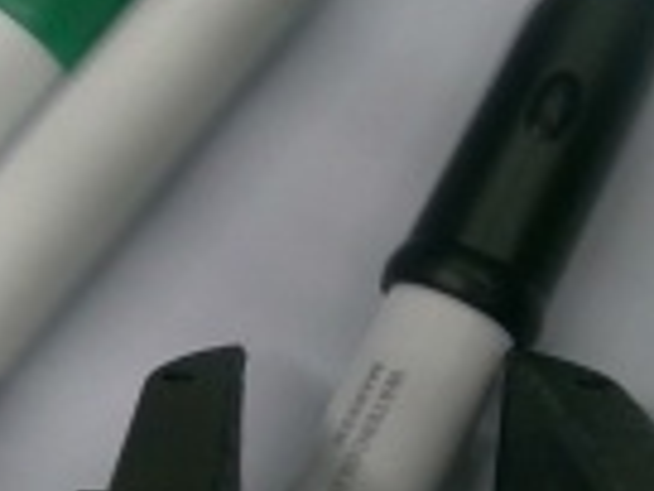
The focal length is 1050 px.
- the black-capped marker at (454, 358) → pixel (613, 117) length (centimeters): 3
- pixel (545, 421) → pixel (40, 406) length (centimeters): 6
- pixel (545, 406) → pixel (213, 252) length (centimeters): 5
- pixel (579, 26) → pixel (367, 132) length (centimeters): 3
- farther object (the black-capped marker at (454, 358) | pixel (545, 421)): black-capped marker at (454, 358)
